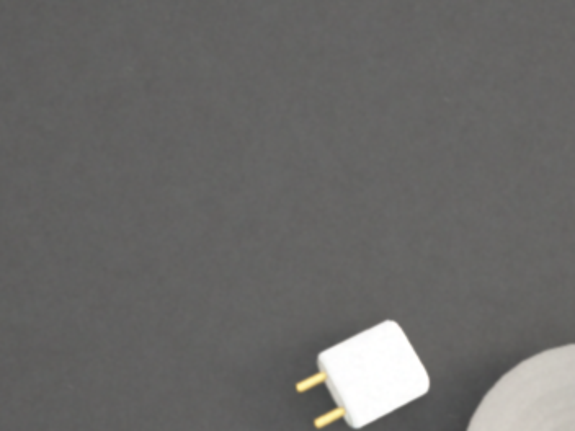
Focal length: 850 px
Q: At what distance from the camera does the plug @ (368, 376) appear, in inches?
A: 16.0 inches.
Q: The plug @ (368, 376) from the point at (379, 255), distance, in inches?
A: 3.0 inches.
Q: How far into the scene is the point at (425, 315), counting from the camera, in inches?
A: 17.4 inches.
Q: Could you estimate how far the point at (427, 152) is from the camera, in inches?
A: 19.1 inches.
